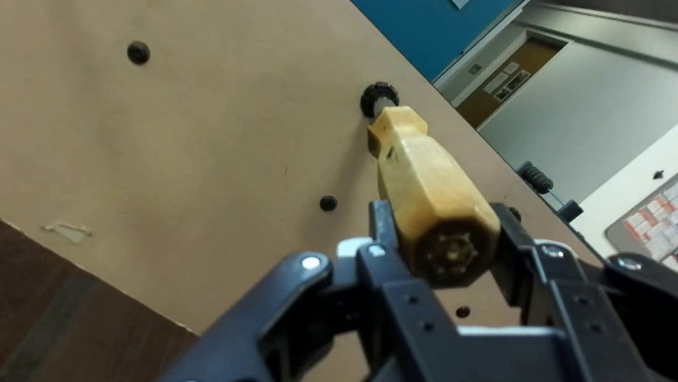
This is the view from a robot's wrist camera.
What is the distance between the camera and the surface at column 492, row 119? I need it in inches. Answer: 155.9 in
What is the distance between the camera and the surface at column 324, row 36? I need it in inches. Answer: 11.2 in
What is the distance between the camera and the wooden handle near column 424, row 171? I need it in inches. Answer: 6.4 in
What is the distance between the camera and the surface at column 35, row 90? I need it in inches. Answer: 11.3 in
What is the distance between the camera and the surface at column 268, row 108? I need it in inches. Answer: 12.0 in
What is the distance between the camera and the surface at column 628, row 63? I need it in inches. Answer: 122.2 in
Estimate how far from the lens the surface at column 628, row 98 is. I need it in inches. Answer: 114.7 in
